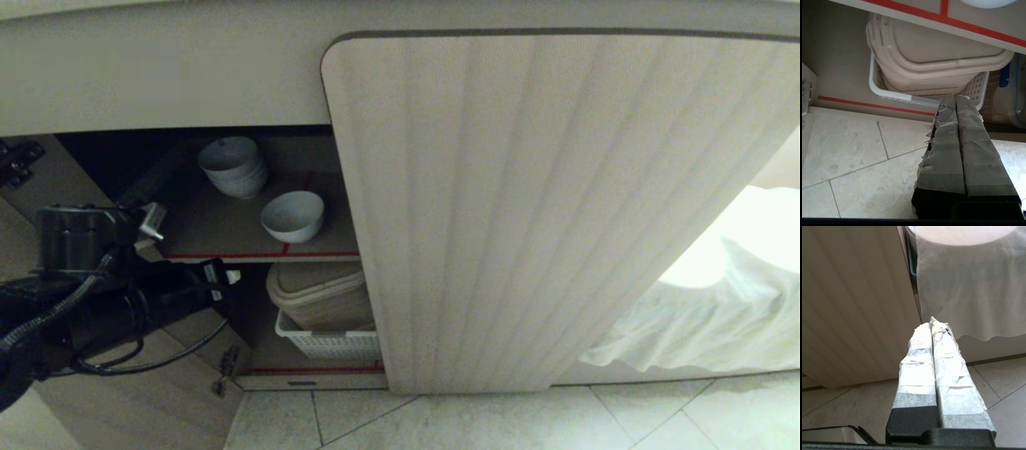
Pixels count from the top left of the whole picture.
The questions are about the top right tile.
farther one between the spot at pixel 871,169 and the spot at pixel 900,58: the spot at pixel 871,169
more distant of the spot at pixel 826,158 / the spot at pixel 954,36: the spot at pixel 826,158
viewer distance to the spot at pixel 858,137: 26.0 inches
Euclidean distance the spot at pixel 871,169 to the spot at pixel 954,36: 19.8 inches
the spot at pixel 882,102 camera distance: 23.8 inches
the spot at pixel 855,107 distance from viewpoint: 23.4 inches
